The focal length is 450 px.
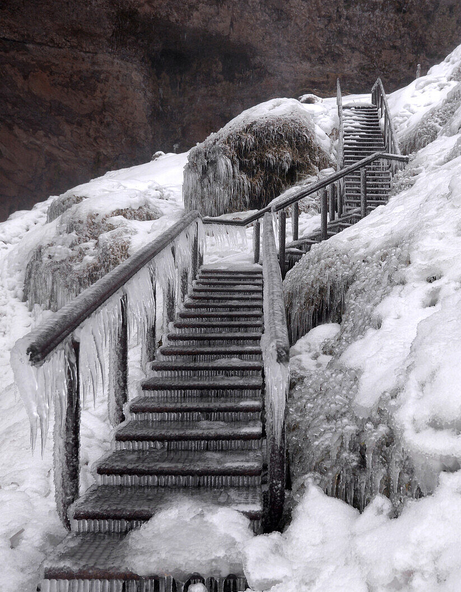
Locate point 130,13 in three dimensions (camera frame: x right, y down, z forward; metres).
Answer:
(-4.26, -12.01, 19.11)

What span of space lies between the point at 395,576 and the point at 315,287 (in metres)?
2.48

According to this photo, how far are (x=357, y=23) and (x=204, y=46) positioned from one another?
7.05m

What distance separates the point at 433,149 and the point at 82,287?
6191 millimetres

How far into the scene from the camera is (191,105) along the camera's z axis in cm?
2118

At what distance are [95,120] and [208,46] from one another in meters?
6.20

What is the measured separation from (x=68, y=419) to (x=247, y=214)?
8327 mm

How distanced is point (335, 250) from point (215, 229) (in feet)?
7.39

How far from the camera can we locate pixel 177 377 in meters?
3.39

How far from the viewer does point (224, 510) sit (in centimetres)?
213

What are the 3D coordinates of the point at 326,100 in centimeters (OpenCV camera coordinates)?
(322, -658, 1511)

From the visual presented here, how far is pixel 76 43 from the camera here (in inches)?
749

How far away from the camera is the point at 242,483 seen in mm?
2402

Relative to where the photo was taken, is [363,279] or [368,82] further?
[368,82]

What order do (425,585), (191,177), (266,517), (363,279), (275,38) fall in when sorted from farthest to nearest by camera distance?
(275,38) → (191,177) → (363,279) → (266,517) → (425,585)

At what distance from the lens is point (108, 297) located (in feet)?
8.32

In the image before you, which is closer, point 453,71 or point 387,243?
point 387,243

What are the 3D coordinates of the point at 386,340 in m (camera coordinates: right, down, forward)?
(0.89, 0.25, 2.57)

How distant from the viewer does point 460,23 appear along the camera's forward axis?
20.0 m

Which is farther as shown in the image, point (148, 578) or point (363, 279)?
point (363, 279)

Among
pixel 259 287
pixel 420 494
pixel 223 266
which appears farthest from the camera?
pixel 223 266

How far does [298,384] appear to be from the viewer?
9.88 ft

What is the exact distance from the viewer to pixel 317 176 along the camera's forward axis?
10.9 metres
